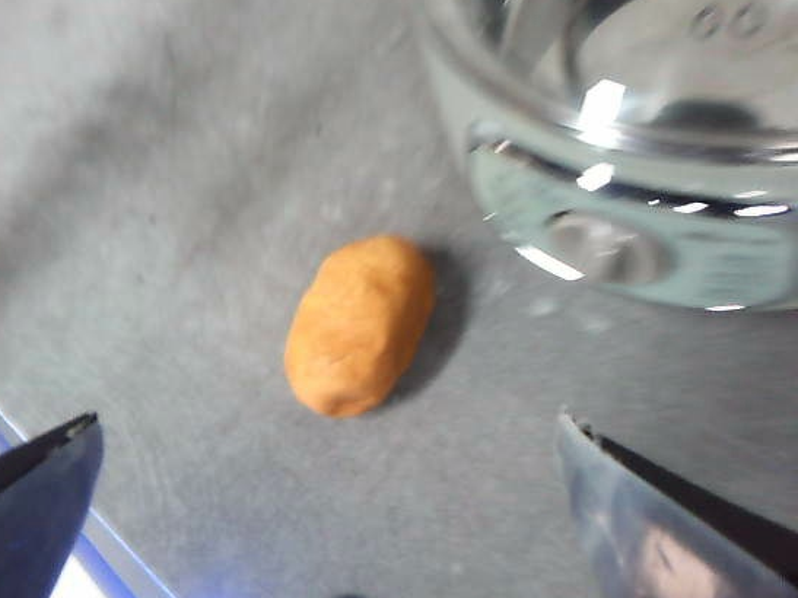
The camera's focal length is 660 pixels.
The pot at x=623, y=250 doesn't move. Which way, right or left, does the potato need to travel in the image to reach it?

right

Is the potato too wide for the fingers, given they open to 4 cm? Yes or no?

Yes.

